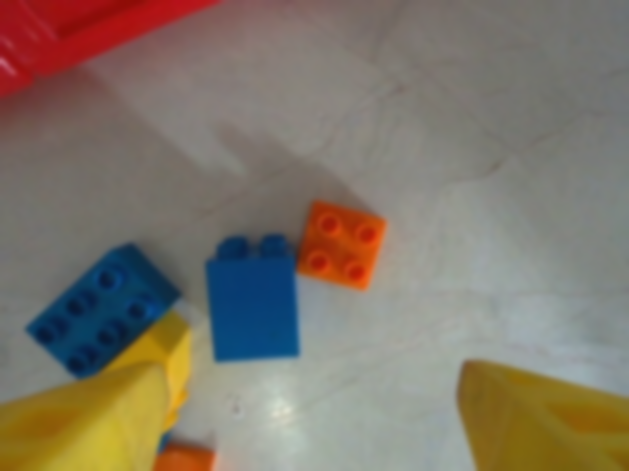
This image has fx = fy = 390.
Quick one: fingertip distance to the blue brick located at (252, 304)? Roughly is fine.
approximately 5 cm
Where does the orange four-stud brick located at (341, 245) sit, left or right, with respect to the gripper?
right
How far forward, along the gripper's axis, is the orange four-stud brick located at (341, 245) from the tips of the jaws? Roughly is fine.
approximately 7 cm
